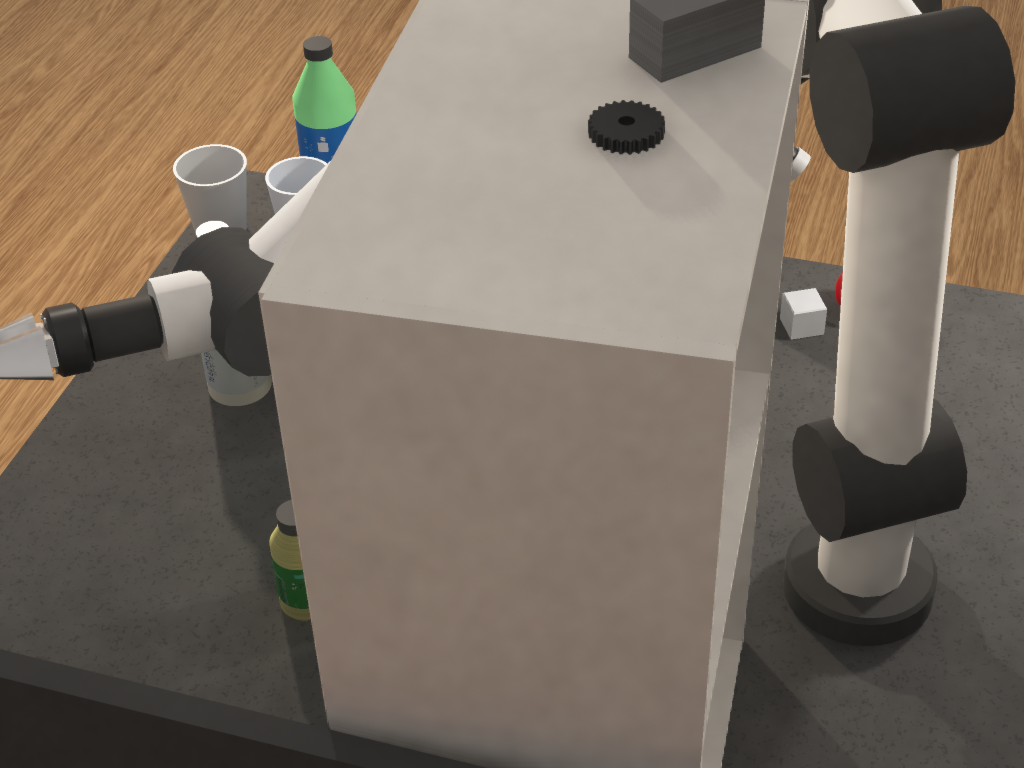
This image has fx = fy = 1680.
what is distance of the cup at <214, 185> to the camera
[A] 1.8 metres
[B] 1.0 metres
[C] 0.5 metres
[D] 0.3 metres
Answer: [A]
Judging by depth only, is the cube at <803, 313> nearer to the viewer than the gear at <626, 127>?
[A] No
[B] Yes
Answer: [A]
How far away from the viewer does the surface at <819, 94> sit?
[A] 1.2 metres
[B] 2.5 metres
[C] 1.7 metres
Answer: [A]
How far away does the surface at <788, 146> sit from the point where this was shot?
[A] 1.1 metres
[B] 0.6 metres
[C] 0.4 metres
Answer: [A]
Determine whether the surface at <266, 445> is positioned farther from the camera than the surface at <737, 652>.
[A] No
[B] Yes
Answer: [B]
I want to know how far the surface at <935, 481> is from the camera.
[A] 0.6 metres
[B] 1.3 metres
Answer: [B]
